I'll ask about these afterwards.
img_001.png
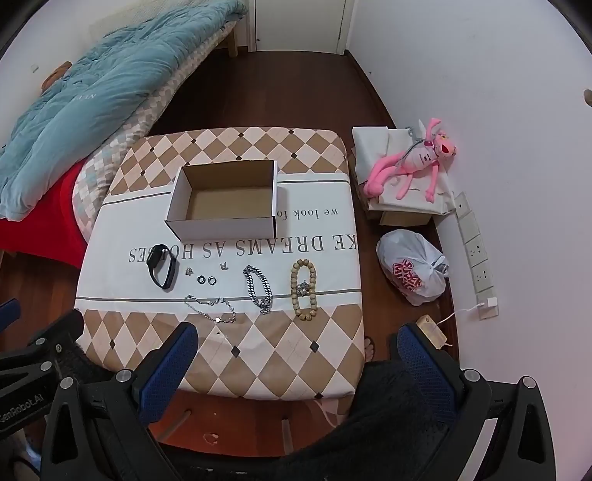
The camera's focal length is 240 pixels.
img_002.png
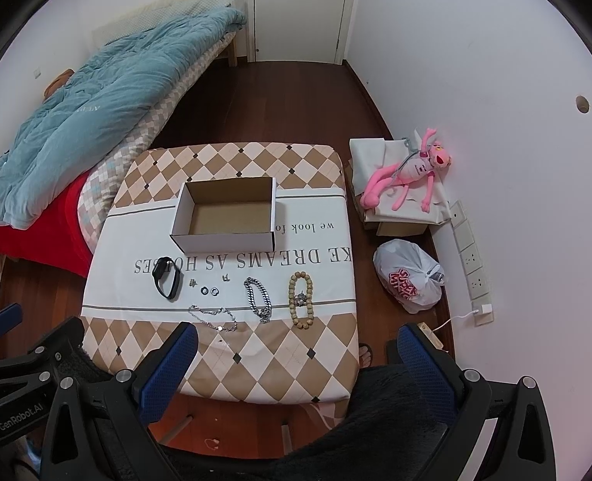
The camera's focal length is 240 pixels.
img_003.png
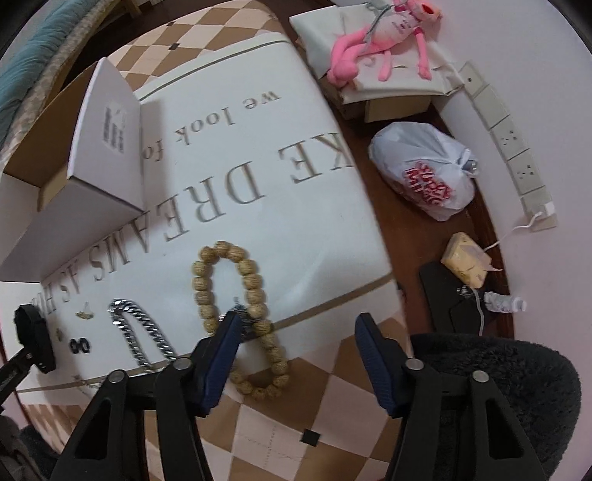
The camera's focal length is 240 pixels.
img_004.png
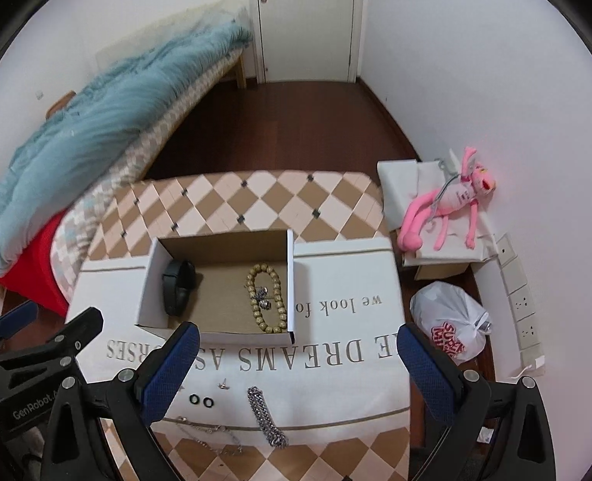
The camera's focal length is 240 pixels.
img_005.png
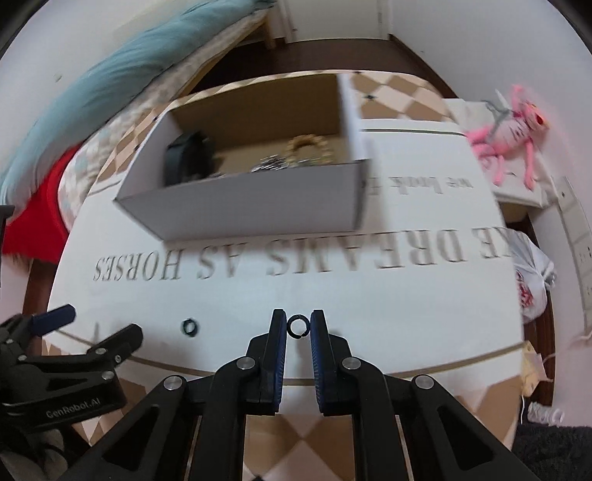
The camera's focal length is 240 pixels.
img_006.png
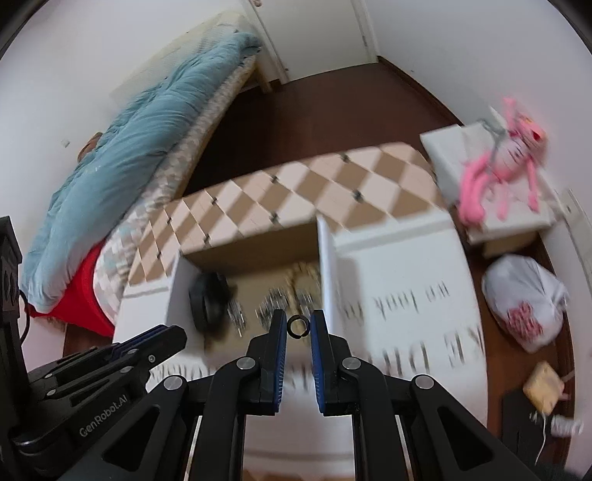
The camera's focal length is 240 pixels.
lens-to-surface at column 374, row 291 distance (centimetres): 23.5
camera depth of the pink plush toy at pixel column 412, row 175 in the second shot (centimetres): 83.3
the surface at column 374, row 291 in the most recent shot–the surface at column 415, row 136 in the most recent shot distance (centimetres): 108.3
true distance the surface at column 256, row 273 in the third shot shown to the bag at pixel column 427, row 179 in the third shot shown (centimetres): 44.4
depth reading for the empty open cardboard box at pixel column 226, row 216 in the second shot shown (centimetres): 46.7
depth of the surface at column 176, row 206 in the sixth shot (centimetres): 46.2
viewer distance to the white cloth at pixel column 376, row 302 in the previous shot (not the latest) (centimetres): 14.8
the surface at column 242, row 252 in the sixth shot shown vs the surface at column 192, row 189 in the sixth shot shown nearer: surface at column 242, row 252 in the sixth shot shown
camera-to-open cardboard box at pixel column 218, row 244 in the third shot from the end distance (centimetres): 29.2
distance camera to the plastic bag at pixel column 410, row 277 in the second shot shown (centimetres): 71.0
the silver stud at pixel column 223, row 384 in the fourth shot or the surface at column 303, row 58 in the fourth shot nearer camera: silver stud at pixel column 223, row 384 in the fourth shot
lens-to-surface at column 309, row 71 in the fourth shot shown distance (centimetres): 183.5
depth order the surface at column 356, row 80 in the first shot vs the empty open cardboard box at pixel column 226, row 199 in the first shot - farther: surface at column 356, row 80 in the first shot
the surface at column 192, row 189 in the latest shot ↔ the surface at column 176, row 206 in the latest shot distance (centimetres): 100.5
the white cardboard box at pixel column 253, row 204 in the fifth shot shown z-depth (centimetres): 14.8
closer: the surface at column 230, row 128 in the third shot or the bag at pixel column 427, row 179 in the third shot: surface at column 230, row 128 in the third shot
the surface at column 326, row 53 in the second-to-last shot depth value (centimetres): 138.2
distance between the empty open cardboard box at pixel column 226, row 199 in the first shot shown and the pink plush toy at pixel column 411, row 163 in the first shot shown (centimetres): 71.5
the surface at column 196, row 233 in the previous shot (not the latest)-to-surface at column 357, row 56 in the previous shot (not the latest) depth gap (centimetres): 111.6
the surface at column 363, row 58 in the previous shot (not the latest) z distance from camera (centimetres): 127.5
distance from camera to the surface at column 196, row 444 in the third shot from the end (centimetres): 19.0
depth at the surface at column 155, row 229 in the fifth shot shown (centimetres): 18.0
